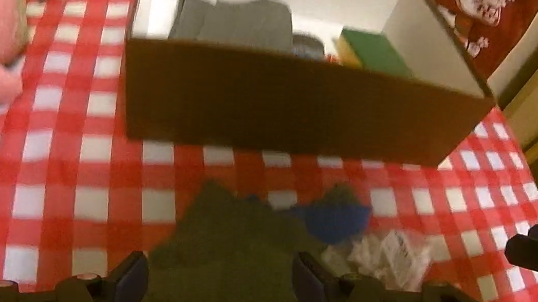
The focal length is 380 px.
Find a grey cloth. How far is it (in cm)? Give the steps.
Pixel: (262, 24)
Edge pixels: (175, 12), (292, 27)
Span in pixels = sqrt((292 - 175)^2 + (27 - 12)^2) = 118 px
True span ≈ 13.7 cm
Distance from the camera = focal length * true span / span in pixels = 380 * 13.7 / 118 = 44.1 cm
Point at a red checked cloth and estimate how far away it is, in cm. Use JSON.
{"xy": [76, 195], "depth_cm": 30.1}
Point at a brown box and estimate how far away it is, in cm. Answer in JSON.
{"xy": [187, 91], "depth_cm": 28.9}
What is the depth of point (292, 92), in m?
0.291
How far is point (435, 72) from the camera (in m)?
0.397
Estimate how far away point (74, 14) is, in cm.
43.0
